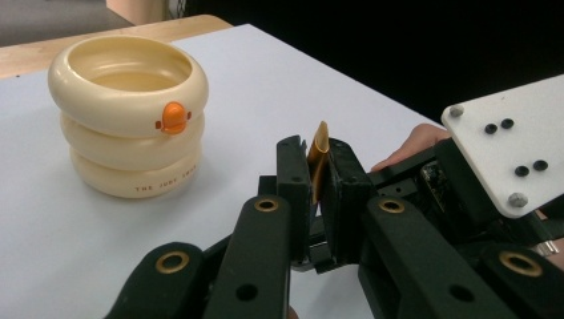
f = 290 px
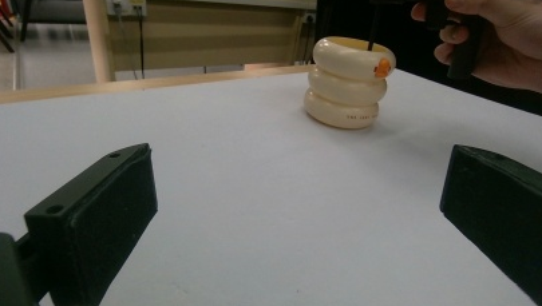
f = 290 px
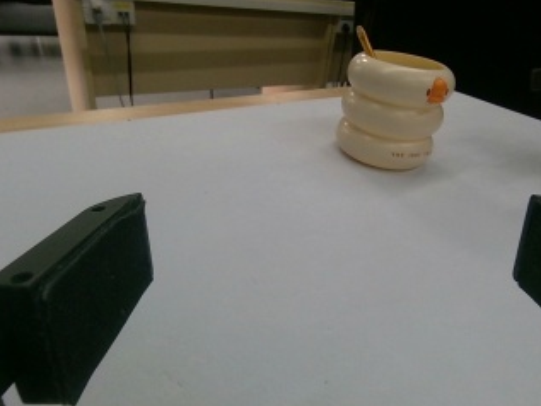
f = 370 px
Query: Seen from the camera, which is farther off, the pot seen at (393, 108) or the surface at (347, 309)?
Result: the pot seen at (393, 108)
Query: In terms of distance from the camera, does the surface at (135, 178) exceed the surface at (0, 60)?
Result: no
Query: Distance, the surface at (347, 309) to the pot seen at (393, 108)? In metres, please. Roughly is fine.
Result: approximately 0.21 m
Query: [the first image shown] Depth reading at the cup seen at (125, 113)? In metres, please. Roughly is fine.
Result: approximately 0.17 m
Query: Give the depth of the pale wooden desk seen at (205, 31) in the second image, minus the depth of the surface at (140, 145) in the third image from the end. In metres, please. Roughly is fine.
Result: 1.39 m
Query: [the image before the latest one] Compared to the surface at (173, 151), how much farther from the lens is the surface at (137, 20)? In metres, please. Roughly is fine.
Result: approximately 1.10 m
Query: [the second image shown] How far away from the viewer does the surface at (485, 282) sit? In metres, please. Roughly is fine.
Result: approximately 0.20 m
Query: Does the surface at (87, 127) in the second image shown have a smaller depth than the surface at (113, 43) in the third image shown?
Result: yes
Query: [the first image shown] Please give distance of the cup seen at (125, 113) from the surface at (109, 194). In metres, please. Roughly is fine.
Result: approximately 0.09 m
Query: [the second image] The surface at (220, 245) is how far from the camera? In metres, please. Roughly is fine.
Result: approximately 0.20 m
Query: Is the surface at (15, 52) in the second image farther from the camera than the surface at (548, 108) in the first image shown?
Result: yes
